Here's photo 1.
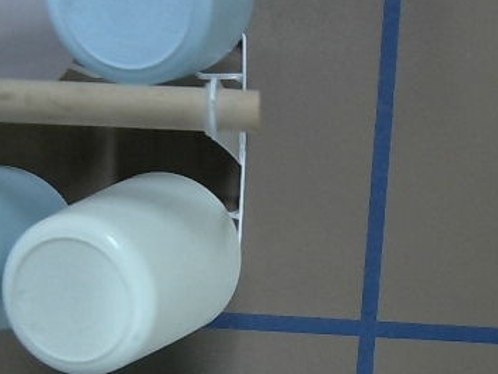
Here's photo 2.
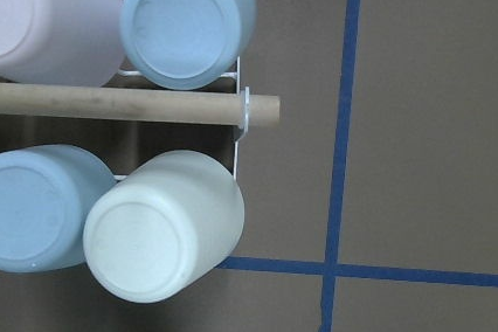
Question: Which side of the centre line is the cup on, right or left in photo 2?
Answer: left

